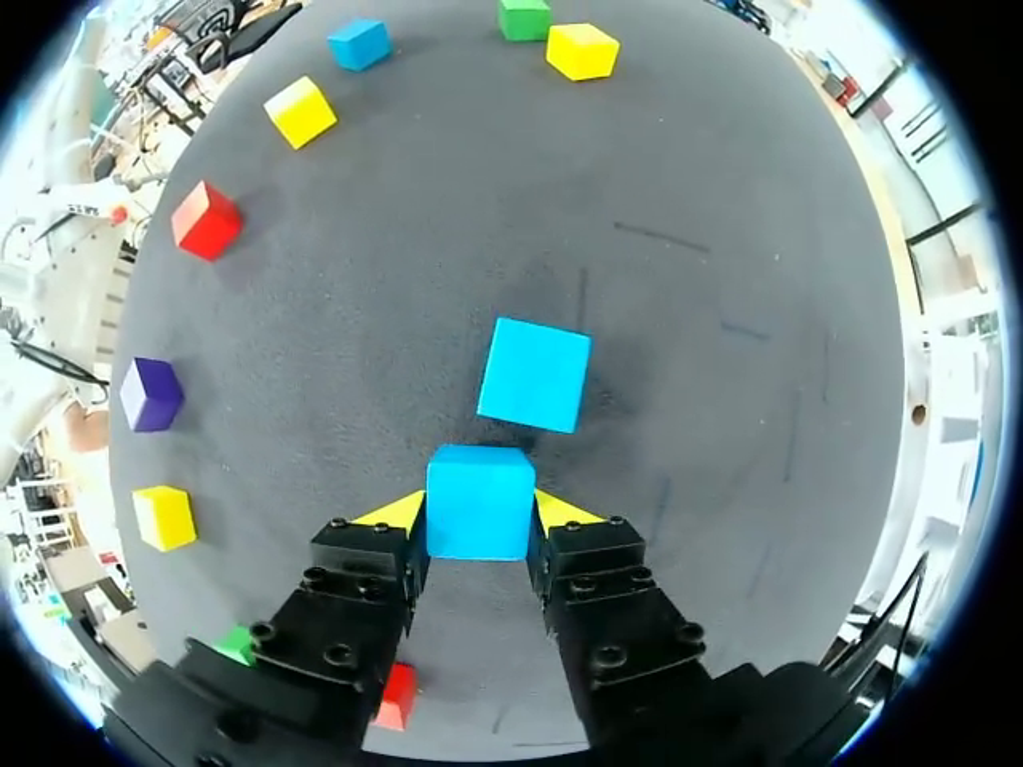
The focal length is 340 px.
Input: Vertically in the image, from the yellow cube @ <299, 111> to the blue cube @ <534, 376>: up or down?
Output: down
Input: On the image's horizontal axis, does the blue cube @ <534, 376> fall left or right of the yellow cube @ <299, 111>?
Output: right
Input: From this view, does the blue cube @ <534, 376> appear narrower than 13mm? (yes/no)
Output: no
